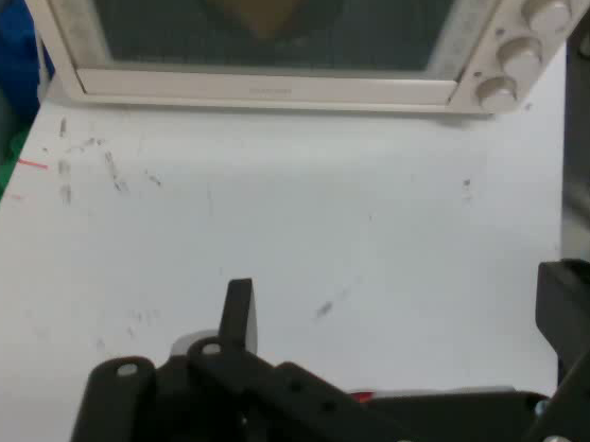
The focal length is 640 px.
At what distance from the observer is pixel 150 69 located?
2.088ft

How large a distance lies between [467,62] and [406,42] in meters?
0.066

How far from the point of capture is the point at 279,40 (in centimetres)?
60.4

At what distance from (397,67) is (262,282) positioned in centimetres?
25.0

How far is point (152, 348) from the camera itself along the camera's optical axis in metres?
0.556

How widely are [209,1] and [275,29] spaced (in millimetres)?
65

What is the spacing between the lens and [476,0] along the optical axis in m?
0.558

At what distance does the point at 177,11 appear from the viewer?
1.879ft

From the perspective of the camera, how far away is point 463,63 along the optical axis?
2.055ft

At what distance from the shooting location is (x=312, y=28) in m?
0.590

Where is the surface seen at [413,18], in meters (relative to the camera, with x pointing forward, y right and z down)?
(0.578, 0.106, -0.182)

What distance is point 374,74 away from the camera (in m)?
0.641

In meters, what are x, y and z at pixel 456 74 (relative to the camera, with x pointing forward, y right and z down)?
(0.641, 0.161, -0.146)

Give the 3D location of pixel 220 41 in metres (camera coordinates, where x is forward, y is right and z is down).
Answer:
(0.605, -0.070, -0.169)

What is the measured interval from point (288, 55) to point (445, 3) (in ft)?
0.499

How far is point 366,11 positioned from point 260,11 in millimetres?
94

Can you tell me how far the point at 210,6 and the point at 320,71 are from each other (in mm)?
128

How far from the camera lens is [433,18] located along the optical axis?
578 millimetres
